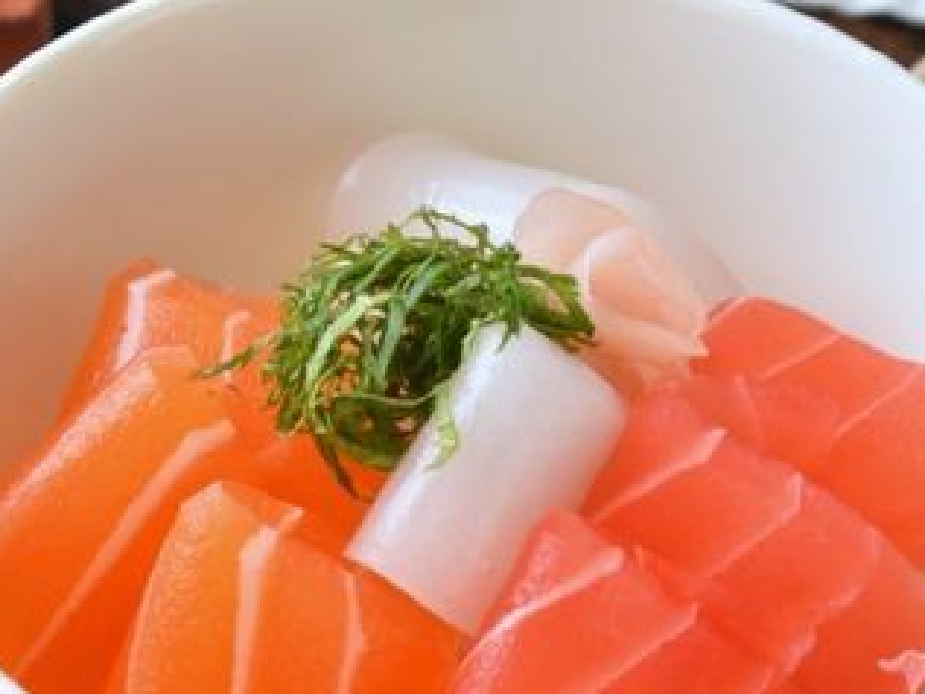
[INFO] shallower of the spot at pixel (453, 91) and the pink sashimi slice seen at (765, 599): the pink sashimi slice seen at (765, 599)
[INFO] distance from camera to the white sashimi slice seen at (494, 199): 36.1 centimetres
[INFO] camera depth of the white ceramic bowl: 38.1 centimetres
[INFO] the spot at pixel (412, 156) distance from viewpoint: 37.0 centimetres
